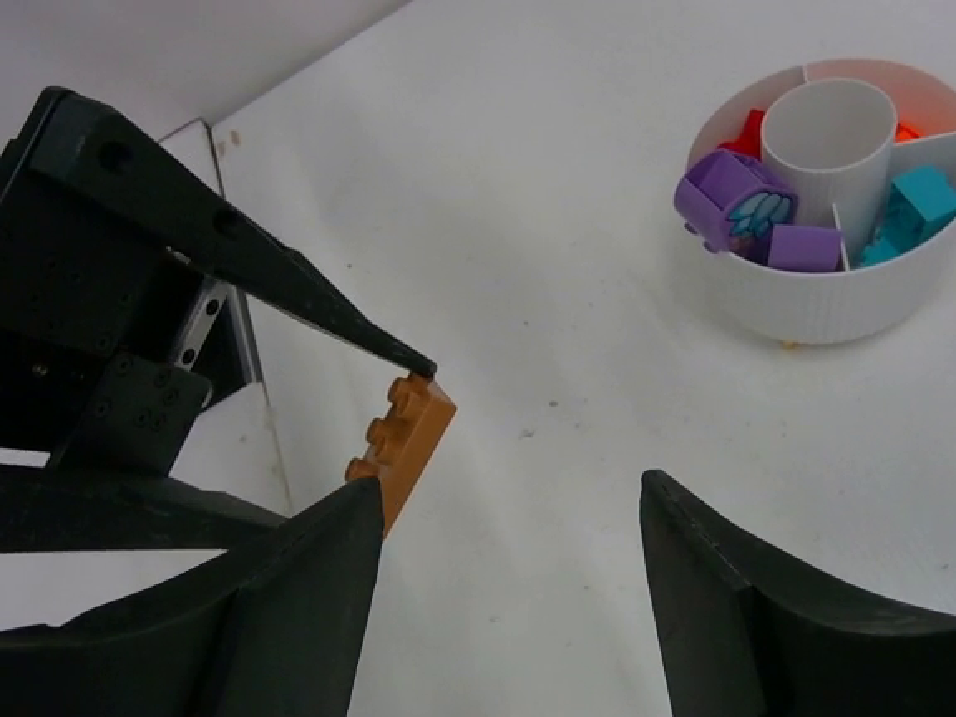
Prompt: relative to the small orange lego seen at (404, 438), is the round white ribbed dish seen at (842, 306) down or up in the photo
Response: Up

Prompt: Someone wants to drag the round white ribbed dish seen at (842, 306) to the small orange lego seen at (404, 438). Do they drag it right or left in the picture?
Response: Left

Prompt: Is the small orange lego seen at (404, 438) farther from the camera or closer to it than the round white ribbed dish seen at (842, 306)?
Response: Closer

